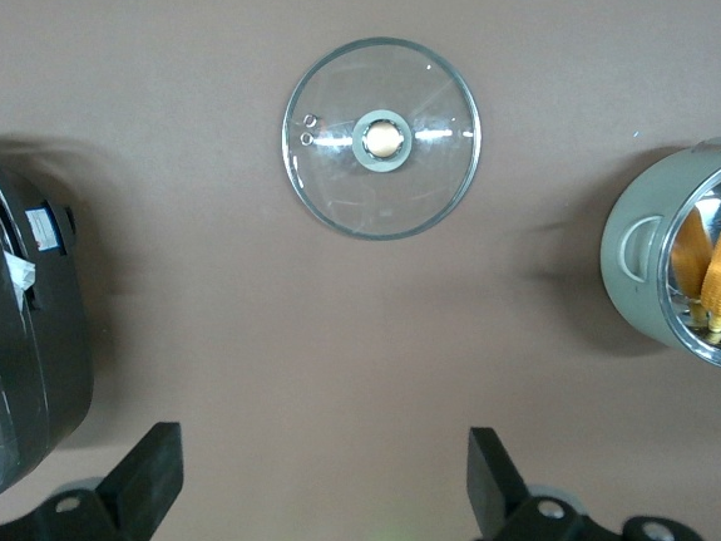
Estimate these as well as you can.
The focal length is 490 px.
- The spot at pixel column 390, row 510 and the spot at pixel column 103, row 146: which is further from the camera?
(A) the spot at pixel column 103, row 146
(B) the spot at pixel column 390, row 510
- (B) the spot at pixel column 390, row 510
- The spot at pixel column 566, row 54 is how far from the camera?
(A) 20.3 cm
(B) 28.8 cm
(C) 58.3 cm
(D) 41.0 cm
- (C) 58.3 cm
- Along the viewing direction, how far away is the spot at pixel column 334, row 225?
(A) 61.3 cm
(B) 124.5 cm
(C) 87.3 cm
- (A) 61.3 cm
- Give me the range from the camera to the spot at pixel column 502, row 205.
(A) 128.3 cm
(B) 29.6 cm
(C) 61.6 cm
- (C) 61.6 cm
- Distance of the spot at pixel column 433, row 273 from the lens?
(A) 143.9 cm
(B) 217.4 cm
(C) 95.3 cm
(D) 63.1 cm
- (D) 63.1 cm
